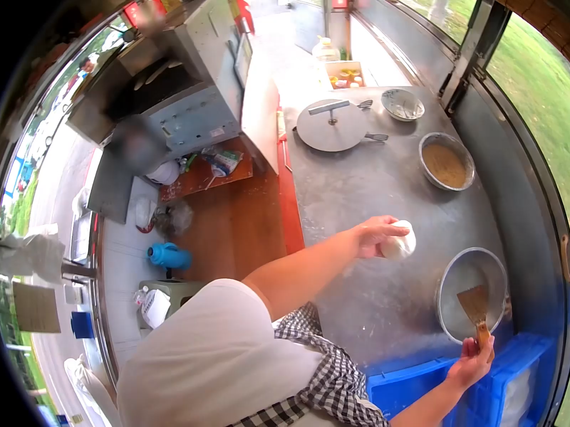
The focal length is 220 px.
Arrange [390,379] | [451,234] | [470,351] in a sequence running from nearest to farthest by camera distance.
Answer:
[470,351] → [390,379] → [451,234]

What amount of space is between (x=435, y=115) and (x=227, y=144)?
1.309 meters

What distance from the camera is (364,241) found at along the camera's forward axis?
41.9cm

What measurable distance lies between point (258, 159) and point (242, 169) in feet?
0.438

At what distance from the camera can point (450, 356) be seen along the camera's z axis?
427 millimetres

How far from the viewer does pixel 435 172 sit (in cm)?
60.9

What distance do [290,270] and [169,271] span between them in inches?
62.21

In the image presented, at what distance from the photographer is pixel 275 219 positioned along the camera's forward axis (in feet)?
4.989

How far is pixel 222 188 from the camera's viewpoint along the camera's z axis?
1.689m

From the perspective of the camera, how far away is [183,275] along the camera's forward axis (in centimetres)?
160.6

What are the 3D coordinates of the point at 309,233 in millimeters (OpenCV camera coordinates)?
(71, 60, 638)

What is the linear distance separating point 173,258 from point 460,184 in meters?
1.699

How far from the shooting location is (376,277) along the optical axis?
1.831 feet

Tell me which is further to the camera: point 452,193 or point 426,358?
point 452,193

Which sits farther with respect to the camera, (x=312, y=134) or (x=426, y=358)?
(x=312, y=134)

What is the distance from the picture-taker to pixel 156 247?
1.284 m

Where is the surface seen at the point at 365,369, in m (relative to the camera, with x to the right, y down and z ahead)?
(0.219, 0.455, 0.486)

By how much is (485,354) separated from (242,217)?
1.547 metres

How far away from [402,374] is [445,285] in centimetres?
28.8

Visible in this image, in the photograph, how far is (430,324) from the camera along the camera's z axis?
0.485 metres

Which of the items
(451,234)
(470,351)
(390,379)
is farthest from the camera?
(451,234)

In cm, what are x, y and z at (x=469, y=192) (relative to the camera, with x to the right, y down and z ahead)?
(65.5, -8.8, 58.0)
